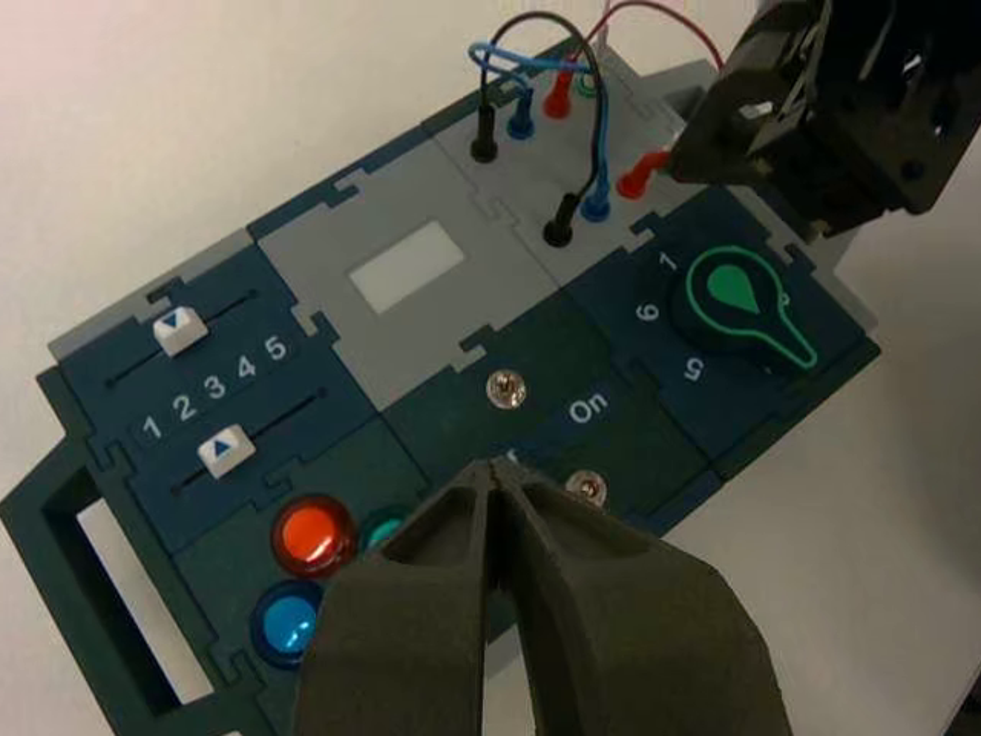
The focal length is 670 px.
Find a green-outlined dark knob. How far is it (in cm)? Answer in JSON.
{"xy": [733, 298], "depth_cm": 27.7}
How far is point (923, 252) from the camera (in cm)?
40.6
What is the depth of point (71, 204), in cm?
40.0
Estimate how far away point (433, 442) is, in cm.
27.6
